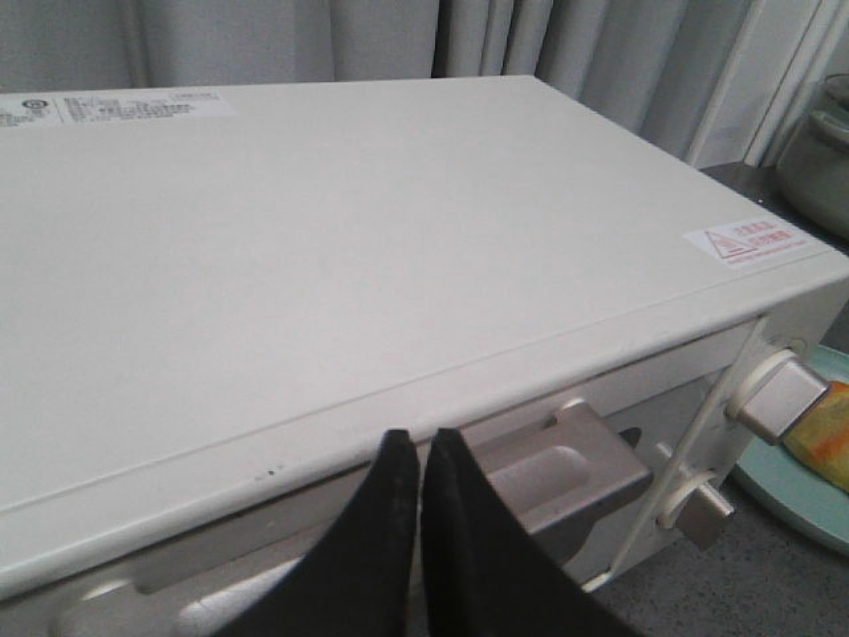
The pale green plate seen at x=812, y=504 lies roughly 15.1 in from the fingertips.
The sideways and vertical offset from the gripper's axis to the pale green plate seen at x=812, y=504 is 9.4 in to the right and 7.5 in down.
